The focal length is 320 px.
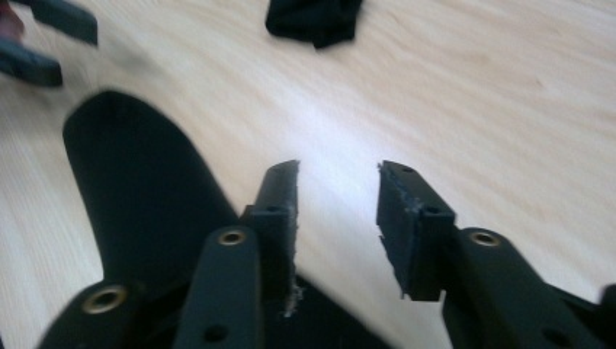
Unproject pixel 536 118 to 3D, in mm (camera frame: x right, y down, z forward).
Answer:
(154, -37, 210)

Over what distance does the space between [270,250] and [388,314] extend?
0.106 m

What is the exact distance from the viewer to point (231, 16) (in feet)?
0.993

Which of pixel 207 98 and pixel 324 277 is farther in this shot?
pixel 207 98

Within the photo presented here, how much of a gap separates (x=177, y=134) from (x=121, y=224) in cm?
7.2

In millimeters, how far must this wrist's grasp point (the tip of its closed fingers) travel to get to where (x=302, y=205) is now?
81

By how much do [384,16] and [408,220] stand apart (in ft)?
0.849

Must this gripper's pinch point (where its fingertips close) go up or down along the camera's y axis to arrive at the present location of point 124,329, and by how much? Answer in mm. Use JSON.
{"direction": "down", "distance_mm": 19}

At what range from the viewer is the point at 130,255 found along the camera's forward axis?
0.181 meters

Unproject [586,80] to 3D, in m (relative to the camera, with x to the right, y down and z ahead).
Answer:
(0.199, -0.067, 0.224)

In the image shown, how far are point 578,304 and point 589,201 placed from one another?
0.519ft

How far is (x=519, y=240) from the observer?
0.557ft

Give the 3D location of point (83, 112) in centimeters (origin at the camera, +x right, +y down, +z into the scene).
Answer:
(-16.7, -4.6, 23.4)

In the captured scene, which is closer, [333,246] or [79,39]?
[333,246]

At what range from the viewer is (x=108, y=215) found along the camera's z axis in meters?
0.196

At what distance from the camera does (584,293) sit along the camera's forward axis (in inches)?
6.07

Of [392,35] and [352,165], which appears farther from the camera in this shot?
[392,35]

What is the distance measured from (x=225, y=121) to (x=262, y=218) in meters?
0.172

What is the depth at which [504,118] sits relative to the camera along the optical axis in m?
0.213

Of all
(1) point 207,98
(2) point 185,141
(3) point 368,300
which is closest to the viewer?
(3) point 368,300

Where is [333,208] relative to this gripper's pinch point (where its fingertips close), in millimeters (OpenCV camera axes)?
(7, 14, 77)

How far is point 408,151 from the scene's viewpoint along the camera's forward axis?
0.675ft

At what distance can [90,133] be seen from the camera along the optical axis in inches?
8.91

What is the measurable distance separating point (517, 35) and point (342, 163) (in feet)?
0.620

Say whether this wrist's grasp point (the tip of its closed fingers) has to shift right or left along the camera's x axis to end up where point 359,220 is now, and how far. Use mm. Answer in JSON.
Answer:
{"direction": "right", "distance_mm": 21}

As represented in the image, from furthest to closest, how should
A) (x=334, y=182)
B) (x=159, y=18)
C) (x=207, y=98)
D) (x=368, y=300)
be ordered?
(x=159, y=18)
(x=207, y=98)
(x=334, y=182)
(x=368, y=300)

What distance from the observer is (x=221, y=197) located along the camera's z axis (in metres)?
0.198
